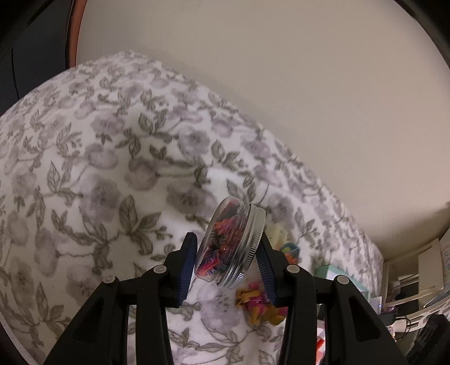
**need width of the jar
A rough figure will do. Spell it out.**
Four centimetres

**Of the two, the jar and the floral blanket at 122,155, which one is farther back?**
The floral blanket

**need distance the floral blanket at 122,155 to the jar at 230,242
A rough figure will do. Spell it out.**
Twenty-three centimetres

